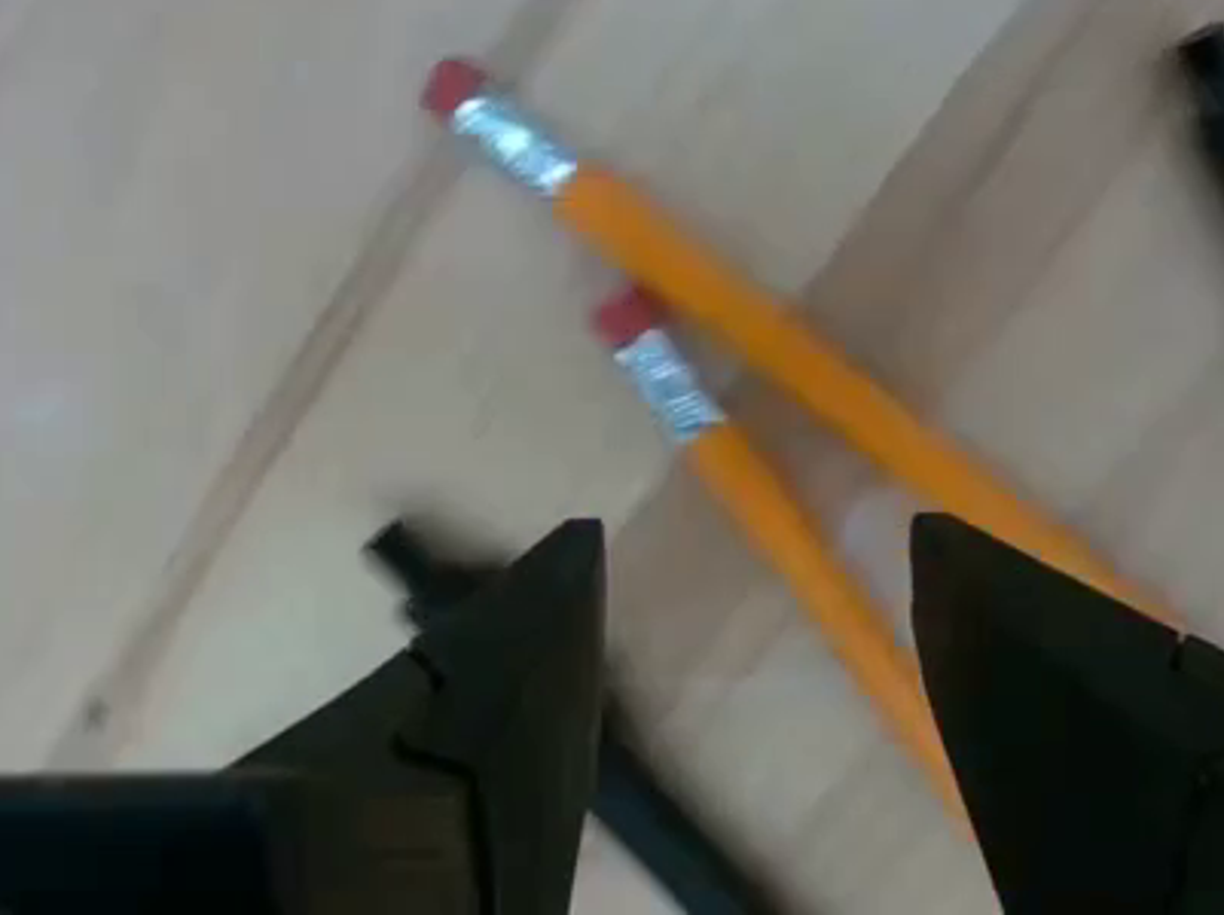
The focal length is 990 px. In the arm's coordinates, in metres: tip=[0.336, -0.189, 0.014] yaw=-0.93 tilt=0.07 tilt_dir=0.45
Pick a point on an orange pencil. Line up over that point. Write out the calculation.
Orange pencil: pixel (605, 211)
Going straight down, the gripper lands at: (735, 484)
Error right in the image ≈ -0.016 m
Error up in the image ≈ 0.034 m
Image right, in the arm's axes = (cos(yaw), sin(yaw)) = (cos(-0.93), sin(-0.93)) = (0.598, -0.802)
Image up, in the arm's axes = (-sin(yaw), cos(yaw)) = (0.802, 0.598)
Move = error right · image right + error up · image up = -0.016 · (0.598, -0.802) + 0.034 · (0.802, 0.598) = (0.018, 0.033) m
Target = tip + move = (0.336, -0.189) + (0.018, 0.033) = (0.354, -0.156) m
Distance to move = √(0.018² + 0.033²) = 0.038 m
Lined up already (within 0.02 m)? 0.038 ≥ 0.02, so no
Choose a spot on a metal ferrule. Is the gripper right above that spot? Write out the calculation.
Metal ferrule: pixel (654, 364)
Going straight down, the gripper lands at: (735, 484)
Error right in the image ≈ -0.011 m
Error up in the image ≈ 0.014 m
Image right, in the arm's axes = (cos(yaw), sin(yaw)) = (cos(-0.93), sin(-0.93)) = (0.598, -0.802)
Image up, in the arm's axes = (-sin(yaw), cos(yaw)) = (0.802, 0.598)
Move = error right · image right + error up · image up = -0.011 · (0.598, -0.802) + 0.014 · (0.802, 0.598) = (0.005, 0.017) m
Target = tip + move = (0.336, -0.189) + (0.005, 0.017) = (0.341, -0.172) m
Distance to move = √(0.005² + 0.017²) = 0.018 m
Lined up (within 0.02 m)? 0.018 < 0.02, so yes
